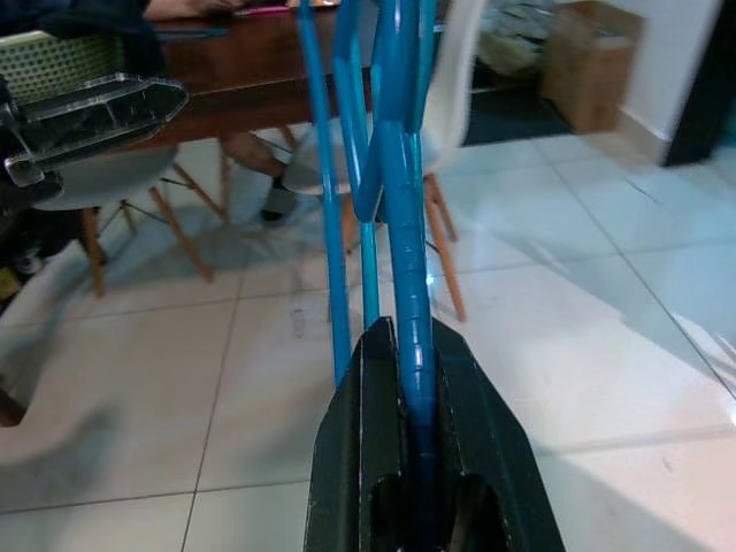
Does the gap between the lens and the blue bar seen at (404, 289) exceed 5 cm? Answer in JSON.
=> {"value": true}
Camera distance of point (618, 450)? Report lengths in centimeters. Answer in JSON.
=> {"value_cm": 82.6}
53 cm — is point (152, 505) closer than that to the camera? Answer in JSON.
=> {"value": false}
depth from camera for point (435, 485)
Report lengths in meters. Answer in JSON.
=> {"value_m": 0.071}
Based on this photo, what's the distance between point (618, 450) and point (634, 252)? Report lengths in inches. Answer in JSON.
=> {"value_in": 20.8}
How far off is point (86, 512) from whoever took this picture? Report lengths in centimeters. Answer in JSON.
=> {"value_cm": 84.8}
